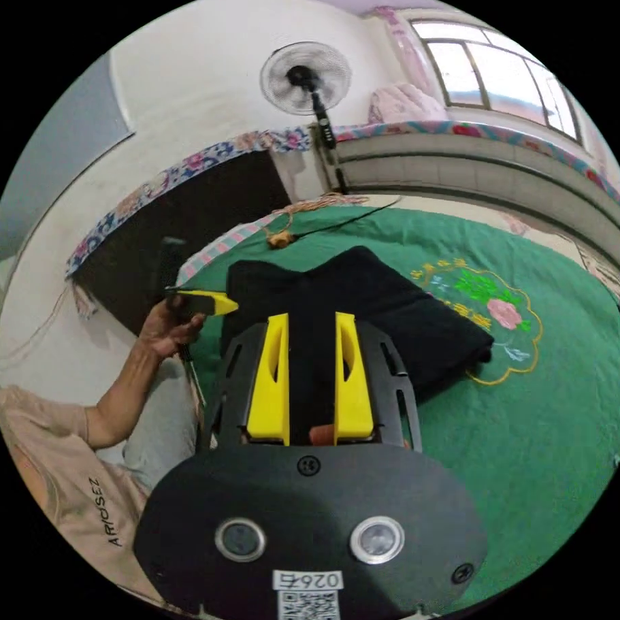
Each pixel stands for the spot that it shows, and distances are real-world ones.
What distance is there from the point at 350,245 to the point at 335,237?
0.287 feet

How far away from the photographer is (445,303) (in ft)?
0.974

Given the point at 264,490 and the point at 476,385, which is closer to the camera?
the point at 264,490

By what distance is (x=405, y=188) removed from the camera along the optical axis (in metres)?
1.109

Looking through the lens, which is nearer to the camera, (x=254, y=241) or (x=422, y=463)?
(x=422, y=463)

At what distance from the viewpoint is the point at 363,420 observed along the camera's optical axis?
0.196ft

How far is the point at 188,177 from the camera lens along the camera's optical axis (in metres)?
0.806

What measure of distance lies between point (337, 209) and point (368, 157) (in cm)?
83.4

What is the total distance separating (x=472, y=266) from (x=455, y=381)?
0.943ft

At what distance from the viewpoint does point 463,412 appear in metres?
0.176

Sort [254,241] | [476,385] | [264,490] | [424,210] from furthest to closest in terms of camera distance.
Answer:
[254,241] > [424,210] > [476,385] > [264,490]

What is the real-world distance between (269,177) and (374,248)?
1.026 metres

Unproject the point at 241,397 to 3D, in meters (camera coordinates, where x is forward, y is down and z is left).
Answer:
(0.068, 0.034, 0.028)

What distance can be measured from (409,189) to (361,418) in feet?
5.010

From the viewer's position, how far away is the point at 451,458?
14.5cm

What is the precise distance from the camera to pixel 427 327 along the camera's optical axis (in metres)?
0.241

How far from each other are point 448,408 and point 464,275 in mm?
283

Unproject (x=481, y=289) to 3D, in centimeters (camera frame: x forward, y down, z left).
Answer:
(28.5, -4.6, -33.8)

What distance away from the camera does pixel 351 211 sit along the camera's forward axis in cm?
70.4

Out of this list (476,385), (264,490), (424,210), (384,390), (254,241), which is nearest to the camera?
(264,490)

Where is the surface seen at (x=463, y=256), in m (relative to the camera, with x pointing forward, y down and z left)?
(0.360, -0.132, -0.364)

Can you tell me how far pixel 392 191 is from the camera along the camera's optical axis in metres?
1.191

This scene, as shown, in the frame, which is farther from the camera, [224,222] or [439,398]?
[224,222]
